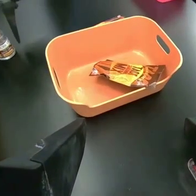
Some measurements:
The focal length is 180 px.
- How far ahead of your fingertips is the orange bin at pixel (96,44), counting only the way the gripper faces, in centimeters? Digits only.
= 26
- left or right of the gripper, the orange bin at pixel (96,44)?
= left
